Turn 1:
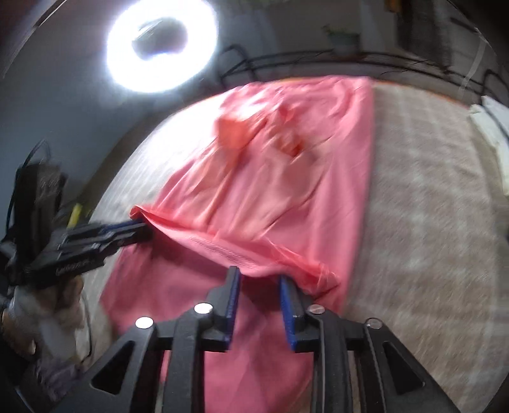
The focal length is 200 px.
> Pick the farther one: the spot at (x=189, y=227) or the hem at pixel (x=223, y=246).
The spot at (x=189, y=227).
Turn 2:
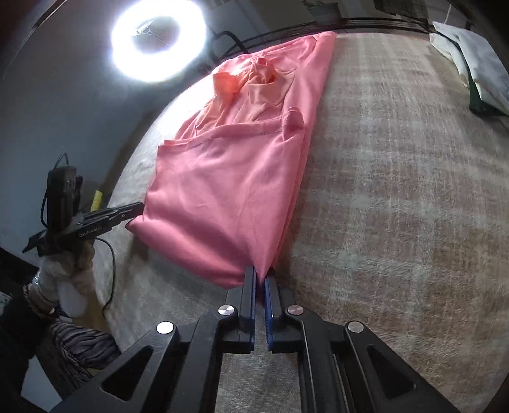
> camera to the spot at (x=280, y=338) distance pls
Roughly 6.4 centimetres.
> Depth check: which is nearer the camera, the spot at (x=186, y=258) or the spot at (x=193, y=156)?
The spot at (x=186, y=258).
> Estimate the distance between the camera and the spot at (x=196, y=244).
Roughly 15.4 centimetres.
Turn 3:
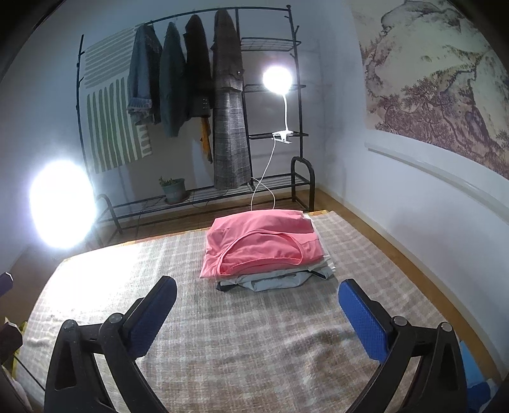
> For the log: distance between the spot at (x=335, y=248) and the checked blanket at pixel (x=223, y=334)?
Roughly 36.2 centimetres.
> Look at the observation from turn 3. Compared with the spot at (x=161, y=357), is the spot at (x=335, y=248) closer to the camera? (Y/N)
N.
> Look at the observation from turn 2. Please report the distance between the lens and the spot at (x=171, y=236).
Roughly 16.7 centimetres.
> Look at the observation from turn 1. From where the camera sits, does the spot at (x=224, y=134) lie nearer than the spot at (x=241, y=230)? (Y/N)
N.
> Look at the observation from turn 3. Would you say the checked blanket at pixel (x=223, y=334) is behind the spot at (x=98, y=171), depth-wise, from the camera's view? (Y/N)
N.
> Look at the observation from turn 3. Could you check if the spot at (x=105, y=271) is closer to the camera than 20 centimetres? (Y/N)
N.
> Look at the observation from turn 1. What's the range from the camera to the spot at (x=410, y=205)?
Roughly 11.5 centimetres.
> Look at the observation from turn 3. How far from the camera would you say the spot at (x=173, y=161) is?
Roughly 138.1 centimetres.
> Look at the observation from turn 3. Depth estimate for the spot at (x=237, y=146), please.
Roughly 91.1 centimetres.
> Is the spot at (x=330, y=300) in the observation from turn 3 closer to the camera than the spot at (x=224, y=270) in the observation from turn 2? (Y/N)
N.
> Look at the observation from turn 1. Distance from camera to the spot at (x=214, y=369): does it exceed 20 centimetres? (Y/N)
N.
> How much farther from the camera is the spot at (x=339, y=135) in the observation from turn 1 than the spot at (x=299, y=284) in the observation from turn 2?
5.3 centimetres.
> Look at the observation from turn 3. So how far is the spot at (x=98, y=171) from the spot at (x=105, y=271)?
Roughly 79.9 centimetres.
